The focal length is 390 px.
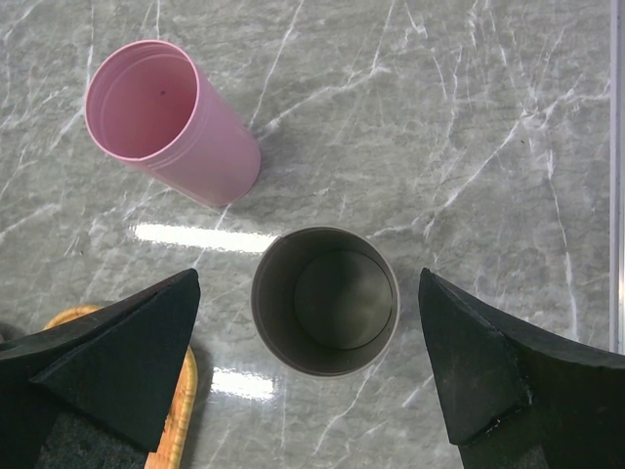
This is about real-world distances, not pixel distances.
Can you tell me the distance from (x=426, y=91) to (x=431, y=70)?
0.086 ft

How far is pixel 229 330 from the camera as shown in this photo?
425 mm

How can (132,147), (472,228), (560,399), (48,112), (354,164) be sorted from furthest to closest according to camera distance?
1. (48,112)
2. (354,164)
3. (472,228)
4. (132,147)
5. (560,399)

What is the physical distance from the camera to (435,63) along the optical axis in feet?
1.45

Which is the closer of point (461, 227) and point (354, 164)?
point (461, 227)

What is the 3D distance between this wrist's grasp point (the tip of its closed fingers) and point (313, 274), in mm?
265

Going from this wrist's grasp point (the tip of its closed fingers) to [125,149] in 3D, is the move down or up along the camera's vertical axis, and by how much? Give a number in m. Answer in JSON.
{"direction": "up", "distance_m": 0.094}

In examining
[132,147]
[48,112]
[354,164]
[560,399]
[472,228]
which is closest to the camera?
[560,399]

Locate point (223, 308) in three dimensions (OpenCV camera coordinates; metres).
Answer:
(-0.108, 0.085, 0.430)

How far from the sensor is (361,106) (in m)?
0.45

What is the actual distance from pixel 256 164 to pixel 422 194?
0.19 metres

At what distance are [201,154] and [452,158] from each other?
0.864 feet

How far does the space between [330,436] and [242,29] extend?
49.0cm

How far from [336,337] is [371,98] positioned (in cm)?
27.3

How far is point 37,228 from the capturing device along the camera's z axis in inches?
19.04

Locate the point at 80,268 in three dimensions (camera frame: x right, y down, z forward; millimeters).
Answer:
(-292, 44, 465)

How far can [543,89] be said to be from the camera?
1.373 ft

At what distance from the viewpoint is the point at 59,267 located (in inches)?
18.50

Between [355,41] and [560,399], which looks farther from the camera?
[355,41]

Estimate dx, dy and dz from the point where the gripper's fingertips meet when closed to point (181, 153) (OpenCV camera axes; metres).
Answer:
(-0.108, -0.082, 0.163)

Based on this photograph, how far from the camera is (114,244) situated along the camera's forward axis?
1.521 feet

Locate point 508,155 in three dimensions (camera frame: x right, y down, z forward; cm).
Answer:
(20.3, -8.3, 41.2)

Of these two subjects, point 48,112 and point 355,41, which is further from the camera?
point 48,112

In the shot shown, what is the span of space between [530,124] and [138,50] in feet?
1.30

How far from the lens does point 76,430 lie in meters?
0.08

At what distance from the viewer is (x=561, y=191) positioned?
1.306ft

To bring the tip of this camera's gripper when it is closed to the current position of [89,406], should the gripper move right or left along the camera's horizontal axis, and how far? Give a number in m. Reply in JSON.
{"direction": "left", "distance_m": 0.043}
